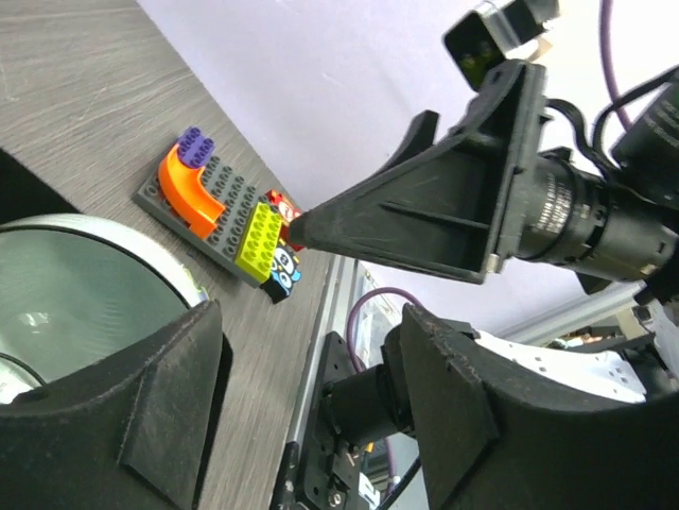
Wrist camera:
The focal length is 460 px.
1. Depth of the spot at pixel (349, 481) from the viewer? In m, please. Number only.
0.39
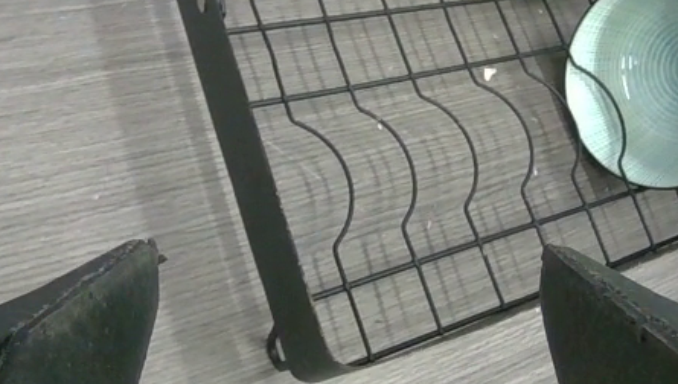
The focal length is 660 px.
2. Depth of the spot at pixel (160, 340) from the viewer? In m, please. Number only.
0.27
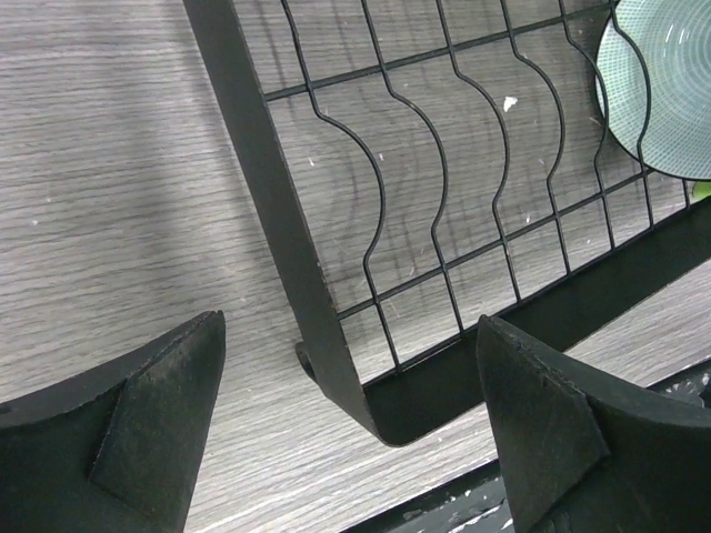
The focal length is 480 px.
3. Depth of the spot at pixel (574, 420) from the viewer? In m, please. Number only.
0.08
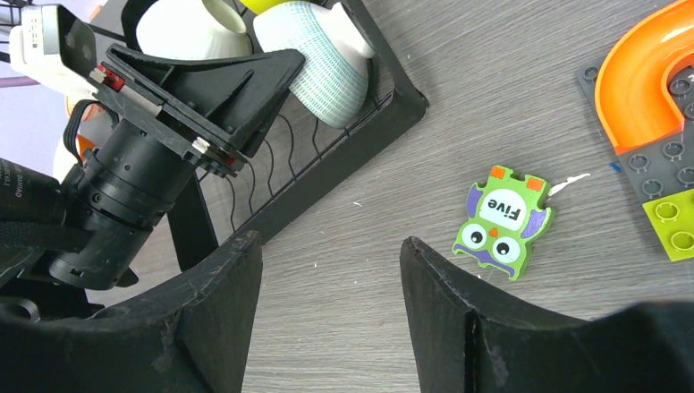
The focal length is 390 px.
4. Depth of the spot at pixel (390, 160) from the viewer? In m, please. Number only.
0.34
